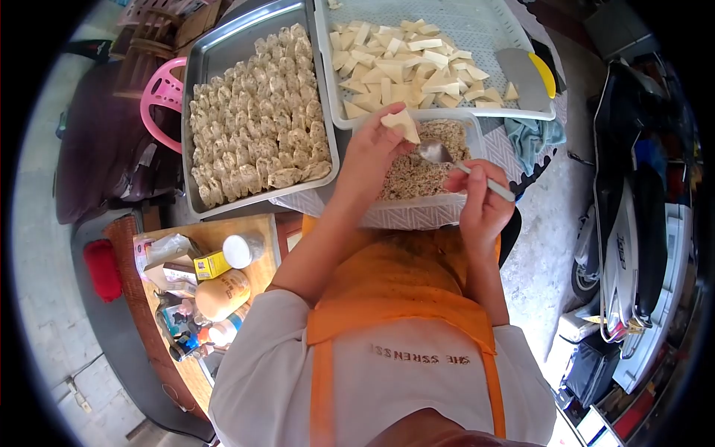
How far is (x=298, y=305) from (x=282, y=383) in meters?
0.157

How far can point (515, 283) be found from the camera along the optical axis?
1.077m

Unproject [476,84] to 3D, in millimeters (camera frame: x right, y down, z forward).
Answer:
(221, -291, 330)

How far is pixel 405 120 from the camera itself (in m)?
0.249

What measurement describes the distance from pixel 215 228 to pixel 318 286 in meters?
0.444

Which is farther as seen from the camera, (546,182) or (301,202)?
(546,182)

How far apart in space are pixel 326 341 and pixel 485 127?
17.71 inches

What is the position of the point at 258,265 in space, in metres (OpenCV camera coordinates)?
(-0.286, 0.082, 0.583)

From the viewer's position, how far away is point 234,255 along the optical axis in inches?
19.04

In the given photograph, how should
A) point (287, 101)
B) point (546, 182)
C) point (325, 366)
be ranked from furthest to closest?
1. point (546, 182)
2. point (287, 101)
3. point (325, 366)

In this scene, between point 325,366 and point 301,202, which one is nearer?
point 325,366

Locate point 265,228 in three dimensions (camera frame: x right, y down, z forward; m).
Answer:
(-0.253, -0.018, 0.567)

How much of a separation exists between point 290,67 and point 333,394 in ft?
1.618

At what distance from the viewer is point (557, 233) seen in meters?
1.018

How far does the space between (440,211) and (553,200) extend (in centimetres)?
112.3

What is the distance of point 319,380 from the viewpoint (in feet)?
0.551

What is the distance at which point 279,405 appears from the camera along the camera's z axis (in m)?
0.136

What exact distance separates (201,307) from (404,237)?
52.4 centimetres

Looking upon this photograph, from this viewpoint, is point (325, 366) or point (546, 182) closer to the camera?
point (325, 366)

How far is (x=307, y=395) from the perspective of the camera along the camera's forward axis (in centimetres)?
15.2

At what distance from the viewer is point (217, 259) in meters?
0.493

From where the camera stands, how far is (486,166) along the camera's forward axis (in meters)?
0.217

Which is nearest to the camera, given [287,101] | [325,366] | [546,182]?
[325,366]
